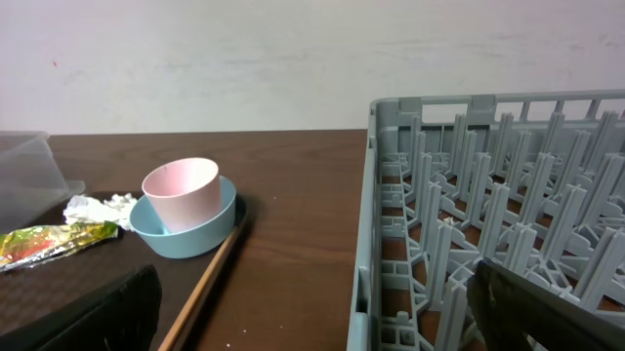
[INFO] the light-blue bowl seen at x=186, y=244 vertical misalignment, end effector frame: 13 centimetres down
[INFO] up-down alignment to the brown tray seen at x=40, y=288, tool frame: 17 centimetres down
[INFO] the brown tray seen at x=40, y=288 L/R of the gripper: left
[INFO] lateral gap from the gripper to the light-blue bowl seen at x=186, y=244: 13 centimetres to the left
